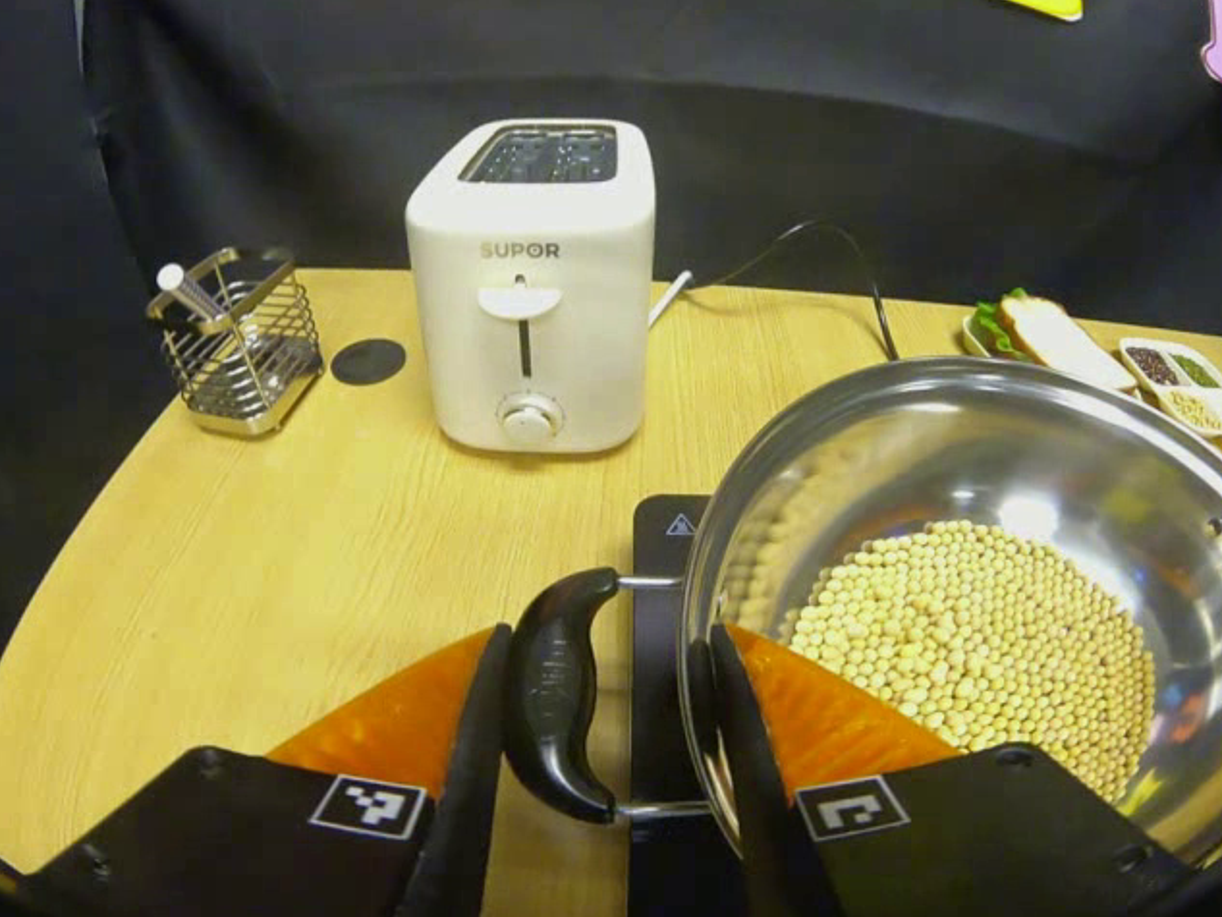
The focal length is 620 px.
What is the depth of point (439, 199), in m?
0.279
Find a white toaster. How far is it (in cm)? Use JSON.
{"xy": [533, 203], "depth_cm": 27.8}
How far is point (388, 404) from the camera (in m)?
0.390
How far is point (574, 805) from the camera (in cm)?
9.6
